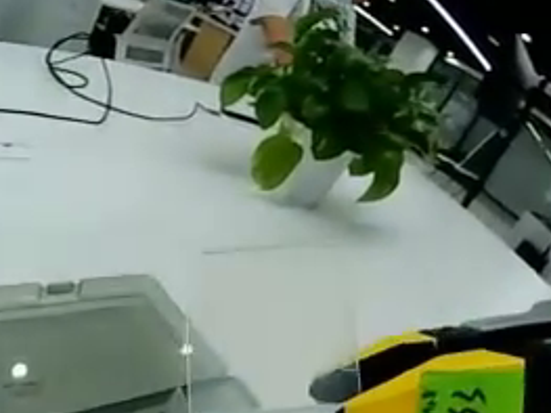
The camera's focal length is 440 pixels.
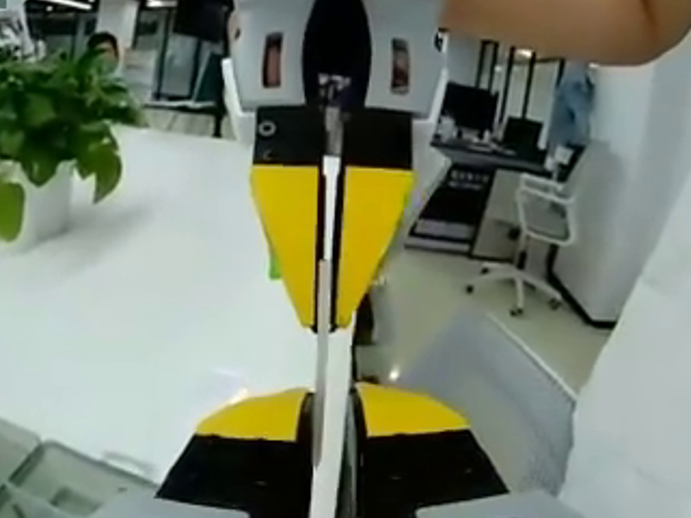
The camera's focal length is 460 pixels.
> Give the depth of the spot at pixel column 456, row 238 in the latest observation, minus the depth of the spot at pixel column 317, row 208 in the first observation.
226.2 cm
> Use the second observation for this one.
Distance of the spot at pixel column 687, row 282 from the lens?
14.1 cm
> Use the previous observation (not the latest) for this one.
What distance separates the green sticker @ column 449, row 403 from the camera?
9.8 cm
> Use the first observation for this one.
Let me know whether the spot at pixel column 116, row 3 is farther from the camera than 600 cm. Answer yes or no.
no
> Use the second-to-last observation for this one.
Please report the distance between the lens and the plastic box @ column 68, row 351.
25.3 cm
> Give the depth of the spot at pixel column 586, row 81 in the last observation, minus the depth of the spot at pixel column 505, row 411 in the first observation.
225.9 cm
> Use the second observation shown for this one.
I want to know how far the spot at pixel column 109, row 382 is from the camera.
37.5 cm
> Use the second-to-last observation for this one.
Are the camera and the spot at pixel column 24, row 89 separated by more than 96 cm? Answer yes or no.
no
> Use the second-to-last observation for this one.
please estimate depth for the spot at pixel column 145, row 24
270.4 cm
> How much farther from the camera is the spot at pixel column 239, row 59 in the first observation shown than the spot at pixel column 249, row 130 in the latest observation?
162.3 cm
